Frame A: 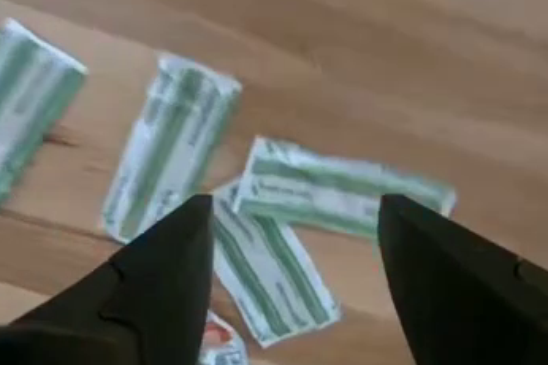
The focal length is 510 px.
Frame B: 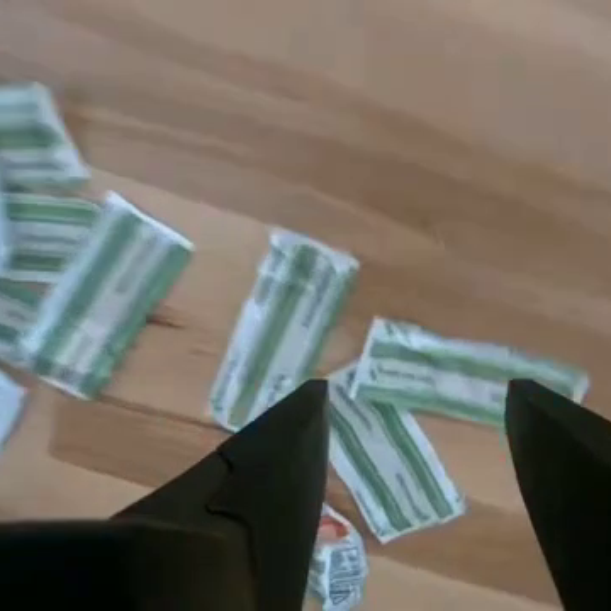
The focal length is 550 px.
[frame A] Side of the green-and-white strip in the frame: left.
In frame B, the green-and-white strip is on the left.
